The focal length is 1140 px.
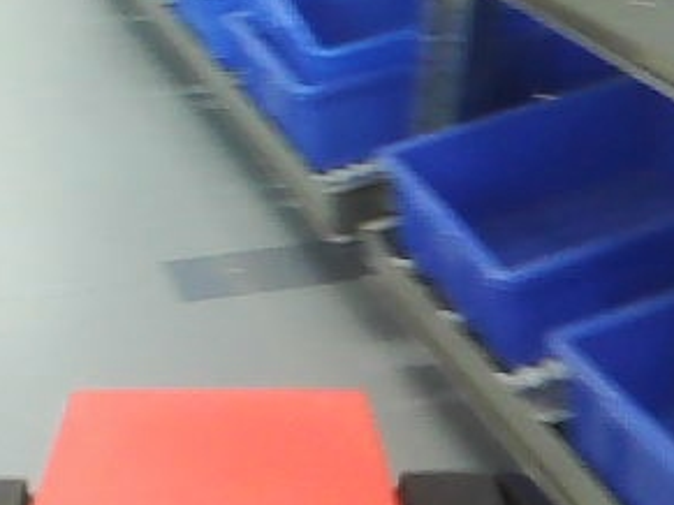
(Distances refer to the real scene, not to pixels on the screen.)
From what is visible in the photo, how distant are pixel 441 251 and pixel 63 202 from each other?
917mm

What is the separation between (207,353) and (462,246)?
52.9 centimetres

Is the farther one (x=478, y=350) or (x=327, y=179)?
(x=327, y=179)

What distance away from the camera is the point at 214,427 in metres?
0.121

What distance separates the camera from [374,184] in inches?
72.43

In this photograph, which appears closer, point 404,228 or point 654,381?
point 654,381

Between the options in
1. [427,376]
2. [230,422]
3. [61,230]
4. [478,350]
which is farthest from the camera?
[61,230]

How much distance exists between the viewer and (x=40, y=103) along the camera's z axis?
2.493 metres

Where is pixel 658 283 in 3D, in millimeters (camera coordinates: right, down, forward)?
(379, 36, 1425)

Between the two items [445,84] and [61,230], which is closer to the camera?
[445,84]

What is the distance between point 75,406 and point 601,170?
5.317ft

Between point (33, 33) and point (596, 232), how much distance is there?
5.740ft

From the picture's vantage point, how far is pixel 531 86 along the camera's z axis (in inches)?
70.26

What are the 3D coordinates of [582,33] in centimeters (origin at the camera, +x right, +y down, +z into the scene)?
(23.5, -21.4, 115.2)

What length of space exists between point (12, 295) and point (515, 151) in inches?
33.52

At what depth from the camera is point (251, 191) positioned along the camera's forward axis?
222.6 cm

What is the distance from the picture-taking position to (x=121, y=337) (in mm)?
1802

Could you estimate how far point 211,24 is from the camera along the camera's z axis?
215.5 centimetres

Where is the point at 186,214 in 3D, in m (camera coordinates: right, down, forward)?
(-0.284, -0.073, 2.135)

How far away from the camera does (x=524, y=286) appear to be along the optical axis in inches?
53.76

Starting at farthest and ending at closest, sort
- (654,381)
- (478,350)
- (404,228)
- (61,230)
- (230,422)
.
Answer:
(61,230), (404,228), (478,350), (654,381), (230,422)

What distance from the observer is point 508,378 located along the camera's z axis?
1408mm

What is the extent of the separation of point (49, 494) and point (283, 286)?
6.070 feet
